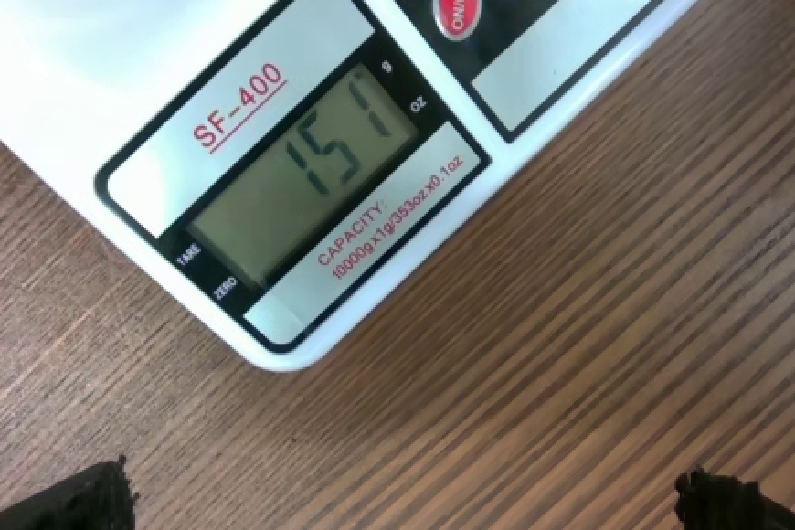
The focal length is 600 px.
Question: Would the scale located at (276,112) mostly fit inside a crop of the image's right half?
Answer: No.

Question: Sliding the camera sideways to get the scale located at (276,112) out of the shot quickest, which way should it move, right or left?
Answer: Right.

